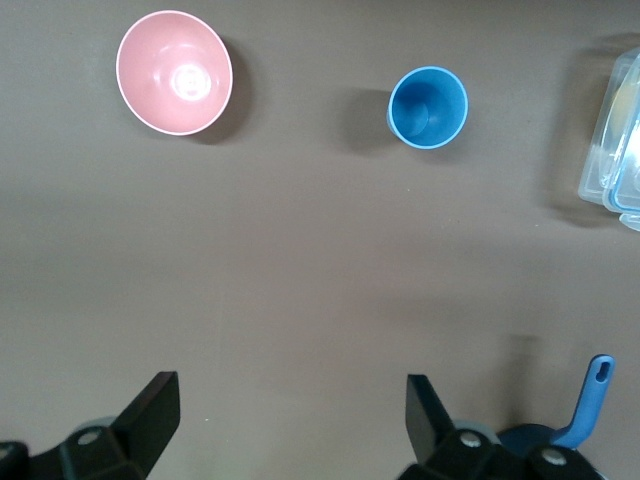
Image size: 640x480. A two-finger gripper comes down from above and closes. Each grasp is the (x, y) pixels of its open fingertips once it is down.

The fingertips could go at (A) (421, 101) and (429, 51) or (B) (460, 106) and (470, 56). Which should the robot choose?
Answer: A

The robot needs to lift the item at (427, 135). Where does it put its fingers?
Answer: [[407, 150], [412, 68]]

